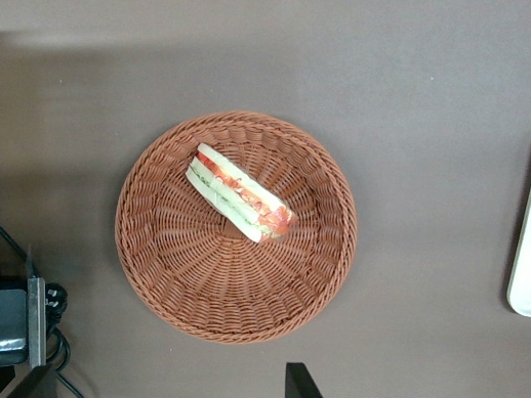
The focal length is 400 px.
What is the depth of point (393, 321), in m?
0.564
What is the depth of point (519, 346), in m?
0.566
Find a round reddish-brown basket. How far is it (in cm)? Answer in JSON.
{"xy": [228, 288], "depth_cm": 54.7}
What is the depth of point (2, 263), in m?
0.560
